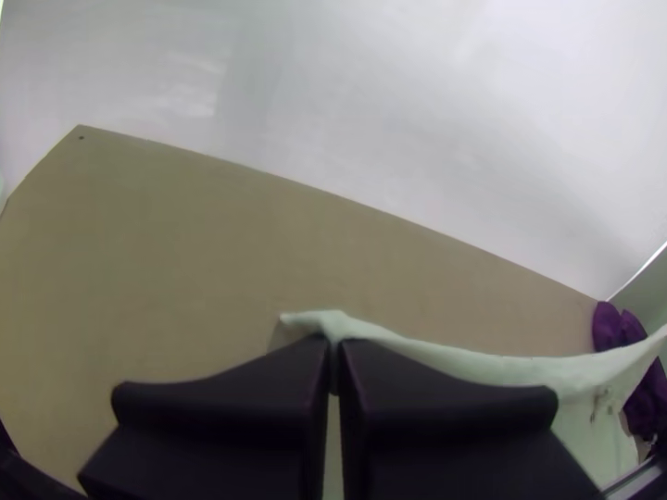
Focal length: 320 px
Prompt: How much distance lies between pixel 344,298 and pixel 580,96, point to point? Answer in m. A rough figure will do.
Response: My estimate is 0.52 metres.

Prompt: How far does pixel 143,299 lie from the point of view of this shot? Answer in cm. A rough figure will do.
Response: Roughly 19 centimetres from the viewpoint.

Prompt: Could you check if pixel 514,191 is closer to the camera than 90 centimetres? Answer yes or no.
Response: yes

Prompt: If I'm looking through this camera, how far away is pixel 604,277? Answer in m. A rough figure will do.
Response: About 0.75 metres.

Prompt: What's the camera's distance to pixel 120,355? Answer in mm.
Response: 161 millimetres, roughly.

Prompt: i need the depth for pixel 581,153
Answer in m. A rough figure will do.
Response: The camera is 0.45 metres from pixel 581,153.

